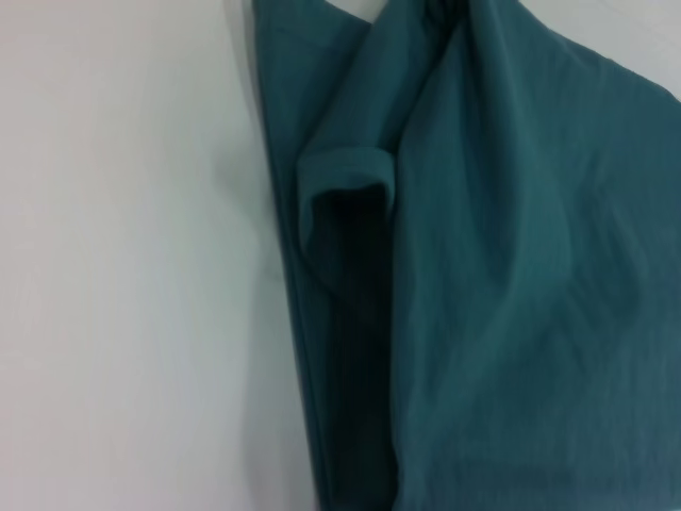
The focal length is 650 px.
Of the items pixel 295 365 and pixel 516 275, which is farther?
pixel 516 275

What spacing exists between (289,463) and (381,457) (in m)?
0.029

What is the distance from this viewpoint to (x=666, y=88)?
45.9cm

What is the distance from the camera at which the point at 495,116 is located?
25.0cm

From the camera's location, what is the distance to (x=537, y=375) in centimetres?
26.0

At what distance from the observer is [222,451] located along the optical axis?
181mm

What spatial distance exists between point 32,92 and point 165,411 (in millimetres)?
98

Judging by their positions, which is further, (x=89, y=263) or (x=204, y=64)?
(x=204, y=64)

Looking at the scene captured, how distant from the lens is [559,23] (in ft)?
1.298

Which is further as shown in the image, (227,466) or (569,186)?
(569,186)

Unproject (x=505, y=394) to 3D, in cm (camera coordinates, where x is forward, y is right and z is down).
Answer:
(24.5, 6.5, 5.1)

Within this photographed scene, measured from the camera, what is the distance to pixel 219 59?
9.11 inches

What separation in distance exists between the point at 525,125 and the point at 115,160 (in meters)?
0.161

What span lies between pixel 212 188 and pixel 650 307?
0.238 m

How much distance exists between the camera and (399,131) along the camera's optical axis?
0.808ft

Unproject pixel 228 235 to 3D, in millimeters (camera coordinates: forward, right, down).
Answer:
(207, -34, -8)

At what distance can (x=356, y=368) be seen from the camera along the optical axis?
0.210 meters

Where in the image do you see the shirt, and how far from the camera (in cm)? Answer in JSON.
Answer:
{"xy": [511, 277], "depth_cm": 23.9}
